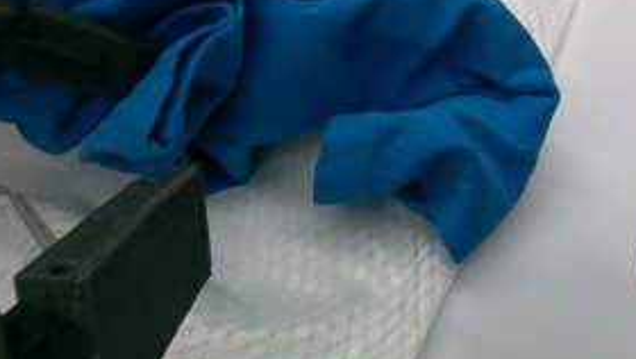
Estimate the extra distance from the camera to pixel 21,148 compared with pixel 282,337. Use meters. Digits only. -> 0.066
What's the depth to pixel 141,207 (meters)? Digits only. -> 0.078
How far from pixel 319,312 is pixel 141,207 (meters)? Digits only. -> 0.107
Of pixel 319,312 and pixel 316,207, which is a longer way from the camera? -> pixel 316,207
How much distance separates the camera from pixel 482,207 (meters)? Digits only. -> 0.169
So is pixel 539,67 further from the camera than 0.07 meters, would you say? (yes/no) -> yes
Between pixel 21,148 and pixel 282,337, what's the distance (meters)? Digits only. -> 0.150
